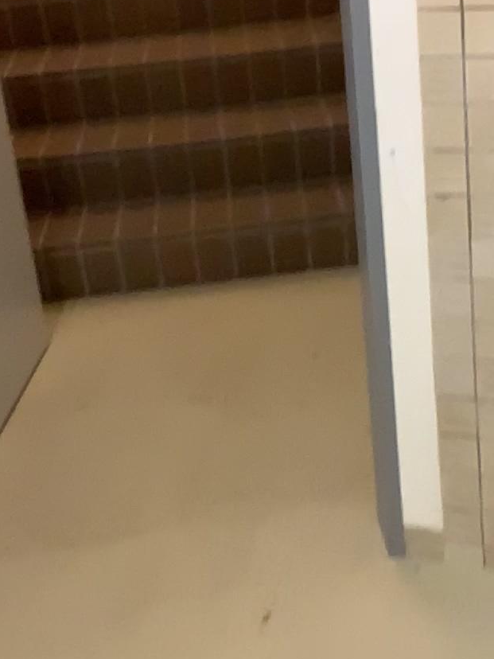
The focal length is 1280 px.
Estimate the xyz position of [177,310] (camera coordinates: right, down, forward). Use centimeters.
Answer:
(-19, -5, 349)

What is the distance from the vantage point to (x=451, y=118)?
195 centimetres

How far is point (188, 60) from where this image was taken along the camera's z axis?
399 cm

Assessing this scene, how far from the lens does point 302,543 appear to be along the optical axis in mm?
2480

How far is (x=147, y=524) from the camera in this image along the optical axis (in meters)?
2.59

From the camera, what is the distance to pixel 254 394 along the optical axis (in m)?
3.04

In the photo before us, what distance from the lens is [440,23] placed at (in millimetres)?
1888

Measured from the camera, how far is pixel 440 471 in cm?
224

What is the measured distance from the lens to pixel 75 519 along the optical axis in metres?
2.64

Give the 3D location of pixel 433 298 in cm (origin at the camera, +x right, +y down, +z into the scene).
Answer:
(31, -5, 210)

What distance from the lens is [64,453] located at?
114 inches

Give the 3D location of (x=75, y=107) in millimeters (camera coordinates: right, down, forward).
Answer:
(-527, -685, 3926)
